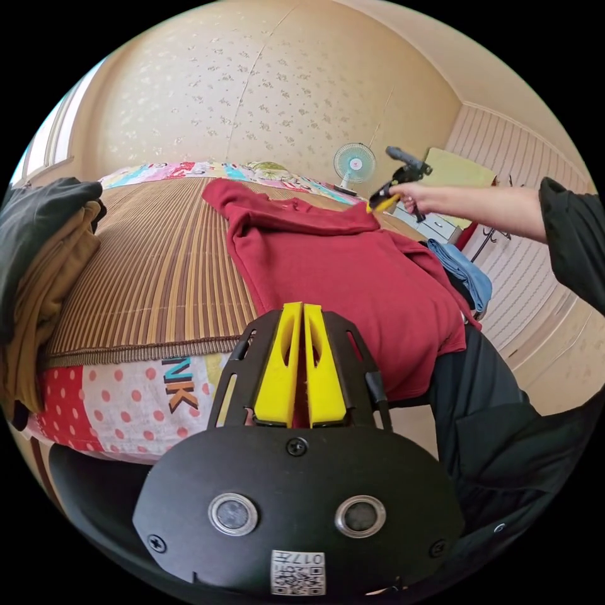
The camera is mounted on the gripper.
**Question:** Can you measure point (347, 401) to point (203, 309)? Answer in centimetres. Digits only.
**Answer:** 15.2

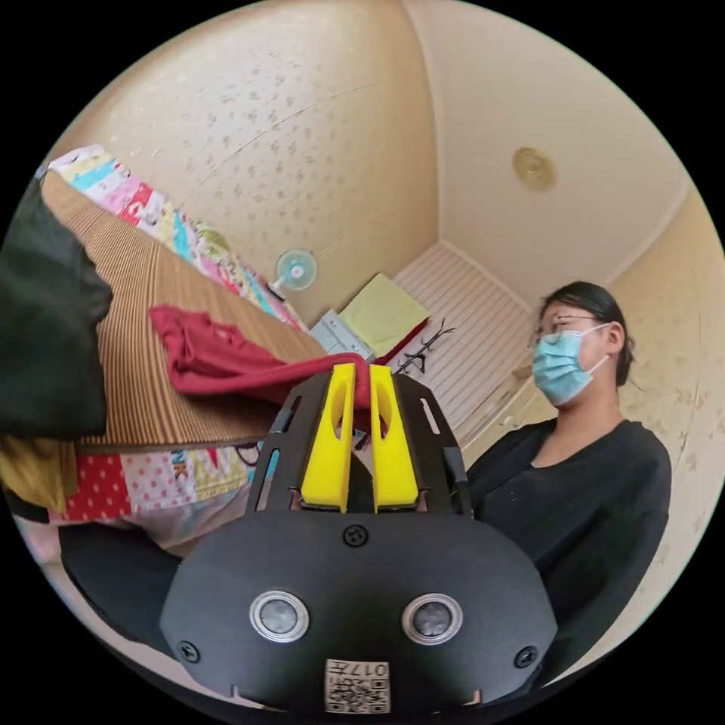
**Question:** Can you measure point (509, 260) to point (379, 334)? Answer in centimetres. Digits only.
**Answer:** 217.1

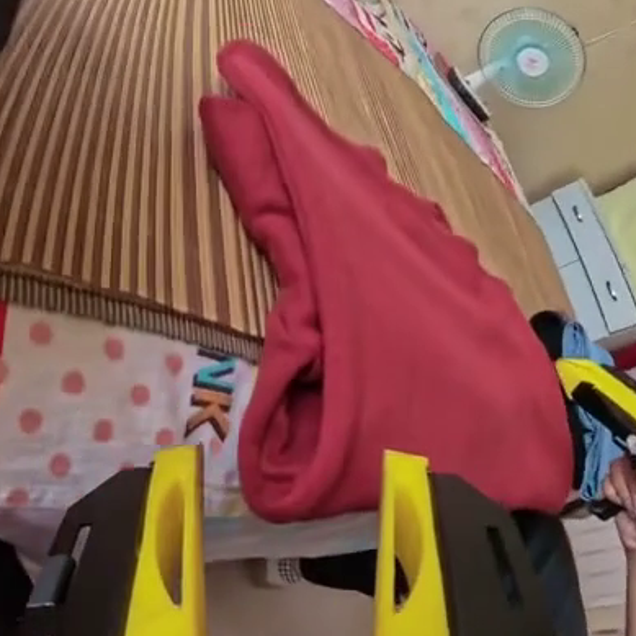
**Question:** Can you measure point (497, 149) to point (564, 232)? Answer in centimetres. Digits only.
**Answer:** 102.6

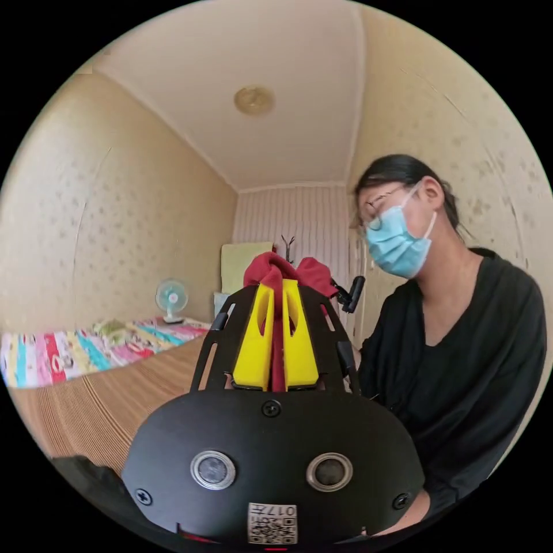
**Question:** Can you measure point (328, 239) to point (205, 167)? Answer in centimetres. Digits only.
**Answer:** 252.7

